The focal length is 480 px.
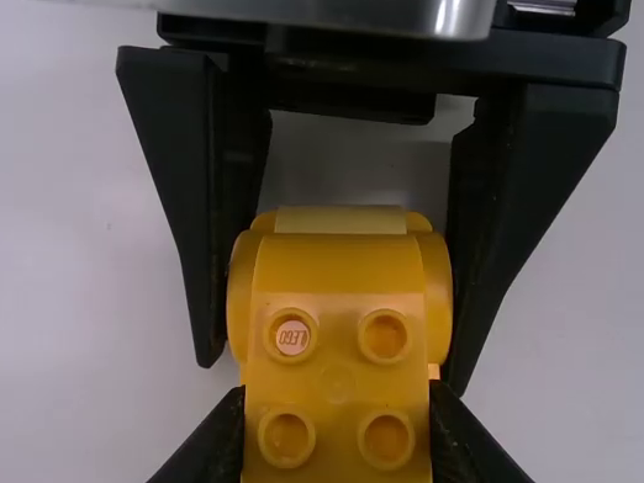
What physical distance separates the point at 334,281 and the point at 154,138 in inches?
1.84

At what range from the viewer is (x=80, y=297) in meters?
0.151

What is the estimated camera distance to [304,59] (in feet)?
0.306

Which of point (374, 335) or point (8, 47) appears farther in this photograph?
point (8, 47)

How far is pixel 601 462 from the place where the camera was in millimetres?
130

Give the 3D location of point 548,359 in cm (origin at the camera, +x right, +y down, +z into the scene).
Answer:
(6.7, 3.5, 13.9)

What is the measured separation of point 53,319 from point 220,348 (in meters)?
0.062

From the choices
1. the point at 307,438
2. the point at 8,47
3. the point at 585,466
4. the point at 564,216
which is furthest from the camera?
the point at 8,47

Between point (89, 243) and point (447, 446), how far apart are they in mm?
129

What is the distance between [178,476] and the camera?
0.202 ft

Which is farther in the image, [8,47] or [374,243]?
[8,47]

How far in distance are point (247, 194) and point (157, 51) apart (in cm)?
4.6

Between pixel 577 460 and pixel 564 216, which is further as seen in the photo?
pixel 564 216

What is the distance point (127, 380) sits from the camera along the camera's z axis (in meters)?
0.142

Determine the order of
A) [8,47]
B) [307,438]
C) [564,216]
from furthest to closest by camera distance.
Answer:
[8,47]
[564,216]
[307,438]

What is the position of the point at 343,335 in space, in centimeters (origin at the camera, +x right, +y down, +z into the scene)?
(0.4, 1.7, 8.8)

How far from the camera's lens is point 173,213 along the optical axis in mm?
105

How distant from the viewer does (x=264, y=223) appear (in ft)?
0.366

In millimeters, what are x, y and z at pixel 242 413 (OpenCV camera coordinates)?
(-13, 29, 82)

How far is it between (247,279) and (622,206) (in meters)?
0.128

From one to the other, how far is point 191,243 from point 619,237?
0.131 meters

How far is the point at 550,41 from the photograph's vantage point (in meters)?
0.086

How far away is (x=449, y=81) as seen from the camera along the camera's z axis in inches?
3.82
